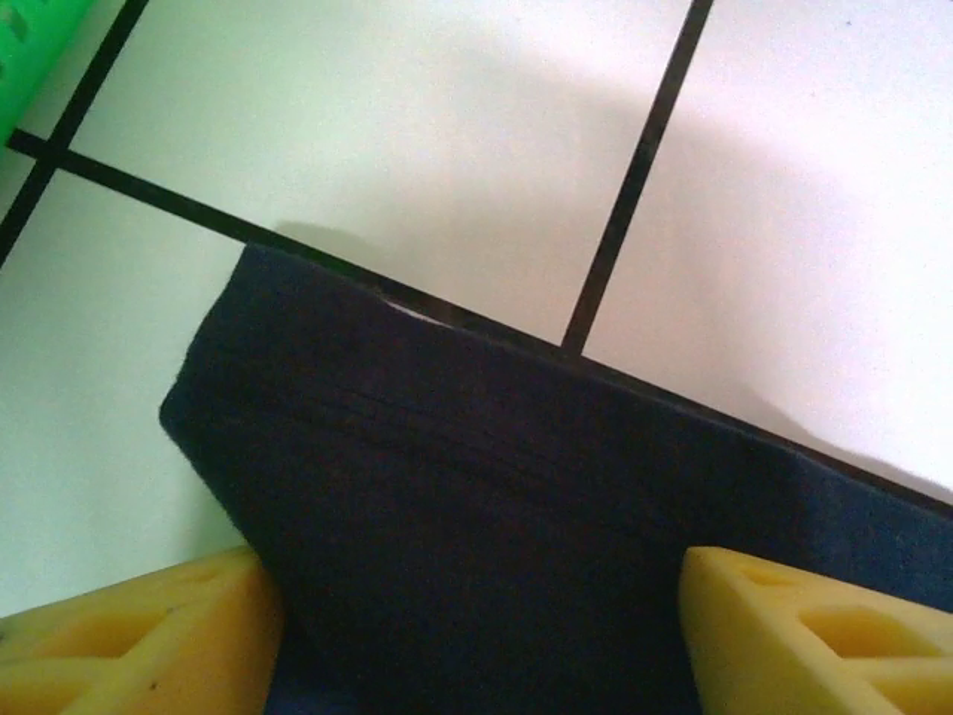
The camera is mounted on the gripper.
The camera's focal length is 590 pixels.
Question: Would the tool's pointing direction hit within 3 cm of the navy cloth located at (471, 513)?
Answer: yes

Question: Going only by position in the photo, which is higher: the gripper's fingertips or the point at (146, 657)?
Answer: the gripper's fingertips

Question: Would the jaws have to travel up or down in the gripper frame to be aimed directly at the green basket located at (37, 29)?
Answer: up

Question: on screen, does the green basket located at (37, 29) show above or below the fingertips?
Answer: above

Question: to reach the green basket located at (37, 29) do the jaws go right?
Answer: no

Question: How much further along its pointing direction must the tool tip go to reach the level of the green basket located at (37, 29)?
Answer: about 44 mm

